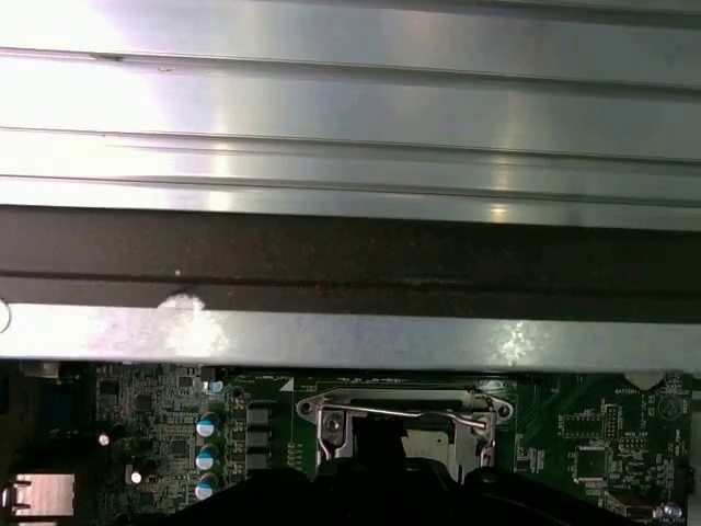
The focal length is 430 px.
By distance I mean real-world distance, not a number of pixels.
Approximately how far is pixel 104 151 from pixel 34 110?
0.038 meters

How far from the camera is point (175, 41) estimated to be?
0.714 ft

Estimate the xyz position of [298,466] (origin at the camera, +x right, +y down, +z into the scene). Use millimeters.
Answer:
(-25, 93, 203)

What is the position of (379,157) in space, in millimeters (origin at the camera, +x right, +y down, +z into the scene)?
(15, -59, 228)

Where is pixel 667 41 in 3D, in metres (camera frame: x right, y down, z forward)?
(0.169, -0.122, 0.229)

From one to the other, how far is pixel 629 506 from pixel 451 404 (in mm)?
94

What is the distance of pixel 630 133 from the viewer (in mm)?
230

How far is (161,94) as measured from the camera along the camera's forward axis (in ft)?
0.719

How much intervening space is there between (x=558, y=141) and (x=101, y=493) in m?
0.285

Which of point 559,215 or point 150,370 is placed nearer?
point 150,370

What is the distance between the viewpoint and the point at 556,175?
0.232 metres

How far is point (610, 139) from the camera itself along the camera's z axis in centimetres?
23.0

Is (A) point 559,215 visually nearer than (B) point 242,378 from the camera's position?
No

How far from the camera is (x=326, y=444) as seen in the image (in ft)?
0.653

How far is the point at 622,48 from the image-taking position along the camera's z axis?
228 millimetres

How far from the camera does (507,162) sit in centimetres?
23.1

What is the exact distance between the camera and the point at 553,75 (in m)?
0.228

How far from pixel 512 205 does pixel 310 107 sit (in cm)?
11.9

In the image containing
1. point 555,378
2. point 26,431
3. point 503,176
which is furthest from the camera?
point 503,176

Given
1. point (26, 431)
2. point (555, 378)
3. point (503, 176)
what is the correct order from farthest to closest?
1. point (503, 176)
2. point (555, 378)
3. point (26, 431)

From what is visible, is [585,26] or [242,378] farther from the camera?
[585,26]
